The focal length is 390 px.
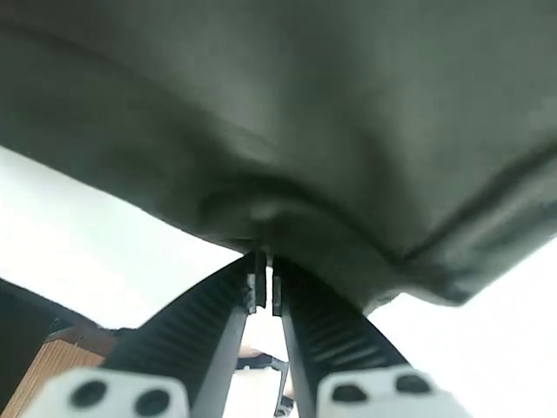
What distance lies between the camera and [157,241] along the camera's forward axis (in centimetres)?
16.7

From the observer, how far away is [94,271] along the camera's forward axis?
0.192 meters

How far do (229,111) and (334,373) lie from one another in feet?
0.259

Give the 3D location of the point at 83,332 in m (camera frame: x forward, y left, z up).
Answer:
(0.232, 0.120, -0.072)

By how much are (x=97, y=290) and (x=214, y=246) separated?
0.085m

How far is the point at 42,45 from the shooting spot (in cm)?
11.2

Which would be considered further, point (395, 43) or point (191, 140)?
point (191, 140)

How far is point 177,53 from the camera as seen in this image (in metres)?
0.108

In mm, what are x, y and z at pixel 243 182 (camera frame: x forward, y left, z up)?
(138, 15, 9)

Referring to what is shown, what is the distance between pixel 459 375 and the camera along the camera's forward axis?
21.1cm

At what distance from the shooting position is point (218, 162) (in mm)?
133

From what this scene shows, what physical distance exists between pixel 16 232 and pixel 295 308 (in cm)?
14.6

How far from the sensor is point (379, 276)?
15.9cm

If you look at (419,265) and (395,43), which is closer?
(395,43)

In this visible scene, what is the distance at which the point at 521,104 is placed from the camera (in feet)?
0.343

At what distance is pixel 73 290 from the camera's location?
8.19 inches

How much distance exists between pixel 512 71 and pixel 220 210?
0.332ft

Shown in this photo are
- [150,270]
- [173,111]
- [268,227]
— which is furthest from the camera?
[150,270]

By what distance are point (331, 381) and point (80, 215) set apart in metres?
0.132

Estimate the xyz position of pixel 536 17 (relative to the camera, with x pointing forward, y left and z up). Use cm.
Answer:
(8.9, -5.7, 4.3)

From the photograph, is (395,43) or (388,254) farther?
(388,254)

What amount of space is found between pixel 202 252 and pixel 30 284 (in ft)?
0.370

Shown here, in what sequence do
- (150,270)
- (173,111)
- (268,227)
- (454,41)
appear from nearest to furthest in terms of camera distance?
(454,41), (173,111), (268,227), (150,270)
